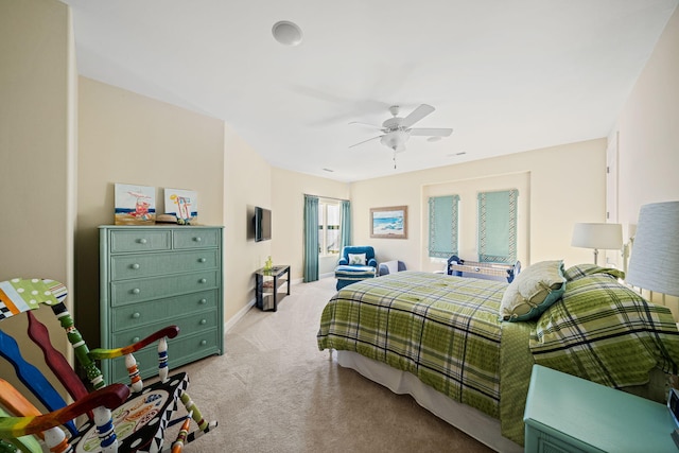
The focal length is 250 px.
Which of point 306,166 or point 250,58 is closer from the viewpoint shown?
point 250,58

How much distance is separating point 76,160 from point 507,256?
5.92m

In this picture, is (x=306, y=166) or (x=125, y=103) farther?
(x=306, y=166)

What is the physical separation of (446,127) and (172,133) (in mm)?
3223

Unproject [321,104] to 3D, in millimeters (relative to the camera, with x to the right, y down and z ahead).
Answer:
(-186, -1295, 2613)

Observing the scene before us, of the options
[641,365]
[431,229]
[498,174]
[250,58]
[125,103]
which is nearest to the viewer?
[641,365]

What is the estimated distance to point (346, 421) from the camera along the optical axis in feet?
5.61

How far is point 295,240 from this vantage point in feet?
18.9

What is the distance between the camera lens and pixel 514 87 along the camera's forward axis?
2.27m

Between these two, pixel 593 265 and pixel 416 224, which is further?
pixel 416 224

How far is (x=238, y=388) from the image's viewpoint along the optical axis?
2051 millimetres

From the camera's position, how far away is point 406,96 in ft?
7.97

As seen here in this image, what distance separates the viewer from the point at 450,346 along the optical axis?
1.64 m

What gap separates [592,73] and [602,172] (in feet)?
7.36

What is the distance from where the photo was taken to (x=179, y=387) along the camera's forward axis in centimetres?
132

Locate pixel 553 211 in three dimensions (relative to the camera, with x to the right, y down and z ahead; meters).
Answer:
(3.43, -0.24, 3.96)

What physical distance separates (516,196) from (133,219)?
219 inches

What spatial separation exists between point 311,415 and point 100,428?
128 centimetres

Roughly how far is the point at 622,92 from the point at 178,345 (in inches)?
189

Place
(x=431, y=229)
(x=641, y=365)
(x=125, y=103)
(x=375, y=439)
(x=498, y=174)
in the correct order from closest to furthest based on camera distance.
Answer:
(x=641, y=365) → (x=375, y=439) → (x=125, y=103) → (x=498, y=174) → (x=431, y=229)

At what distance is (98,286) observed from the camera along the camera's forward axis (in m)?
2.16

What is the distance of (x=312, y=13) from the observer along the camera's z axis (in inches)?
59.6

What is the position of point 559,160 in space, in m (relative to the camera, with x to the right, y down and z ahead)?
(3.46, -1.03, 3.87)
